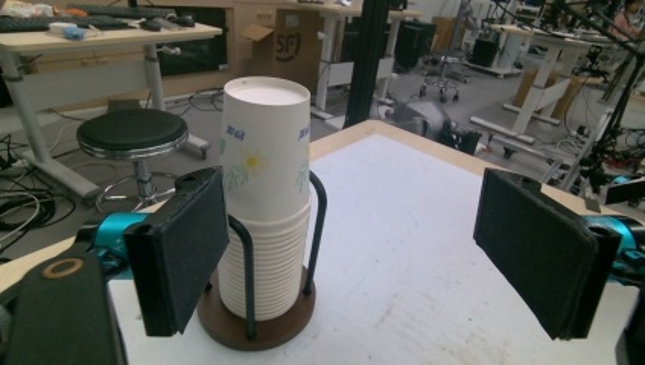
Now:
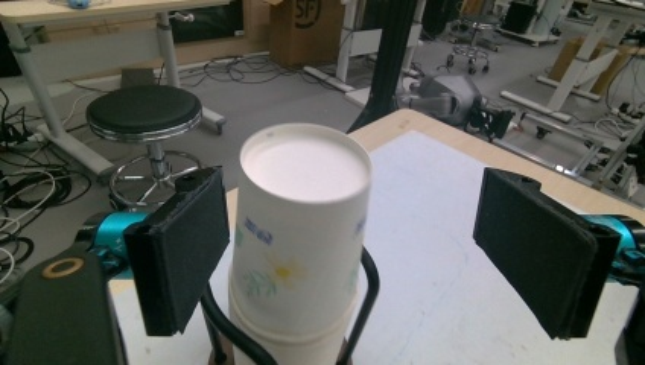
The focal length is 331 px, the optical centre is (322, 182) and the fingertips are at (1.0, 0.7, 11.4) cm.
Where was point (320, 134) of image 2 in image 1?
[280, 85]
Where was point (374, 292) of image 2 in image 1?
[323, 209]
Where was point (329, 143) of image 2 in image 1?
[284, 93]
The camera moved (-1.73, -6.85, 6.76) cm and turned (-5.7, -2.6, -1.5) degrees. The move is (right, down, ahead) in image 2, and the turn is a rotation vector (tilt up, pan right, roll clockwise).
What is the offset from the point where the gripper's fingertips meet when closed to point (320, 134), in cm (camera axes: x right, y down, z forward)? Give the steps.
In image 1: (280, 85)
Lens distortion: small
With the camera's turn undone = (280, 85) rotated by (5.7, 2.6, 1.5) degrees = (297, 48)
Shift in y = 48 - 134 = -86 px
Pixels from centre = 48 - 182 = -134 px
Depth = (focal length * move down - pixels from centre * move ahead) / shift = (331 * (-6.85) - (-134) * 6.76) / (-86) = (-2267.35 - (-905.84)) / (-86) = -1361.51 / (-86) = 15.8 cm
Right of the camera = (x - centre x) * depth / focal length = (320 - 322) * 15.8 / 331 = -0.1 cm
Down from the camera = (y - centre y) * depth / focal length = (134 - 182) * 15.8 / 331 = -2.3 cm
From the fingertips = (right, down, depth) - fingertips = (-0.1, -2.3, 15.8) - (1.0, 0.7, 11.4) = (-1.1, -3.0, 4.4) cm
Between the fingers? no
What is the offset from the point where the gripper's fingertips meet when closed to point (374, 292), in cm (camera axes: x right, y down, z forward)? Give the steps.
In image 1: (323, 209)
Lens distortion: small
With the camera's turn undone = (323, 209) rotated by (5.7, 2.6, 1.5) degrees = (338, 176)
Shift in y = 176 - 292 = -116 px
Pixels from centre = 176 - 182 = -6 px
Depth = (focal length * move down - pixels from centre * move ahead) / shift = (331 * (-6.85) - (-6) * 6.76) / (-116) = (-2267.35 - (-40.56)) / (-116) = -2226.79 / (-116) = 19.2 cm
Right of the camera = (x - centre x) * depth / focal length = (374 - 322) * 19.2 / 331 = 3.0 cm
Down from the camera = (y - centre y) * depth / focal length = (292 - 182) * 19.2 / 331 = 6.4 cm
From the fingertips = (right, down, depth) - fingertips = (3.0, 6.4, 19.2) - (1.0, 0.7, 11.4) = (2.0, 5.7, 7.8) cm
Between the fingers? no
